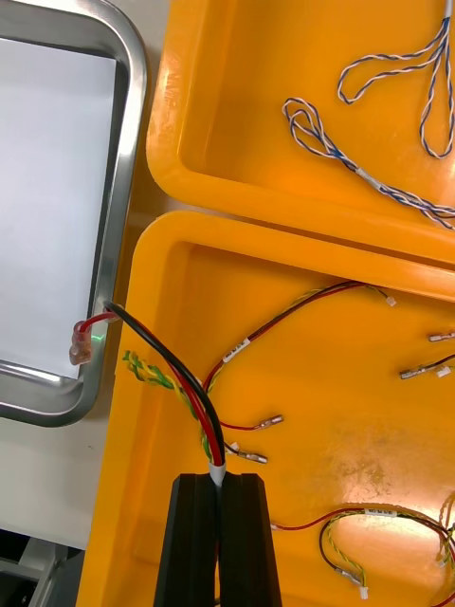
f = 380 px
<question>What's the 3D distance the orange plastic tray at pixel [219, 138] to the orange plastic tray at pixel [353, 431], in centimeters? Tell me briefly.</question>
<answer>That's roughly 22.1 cm.</answer>
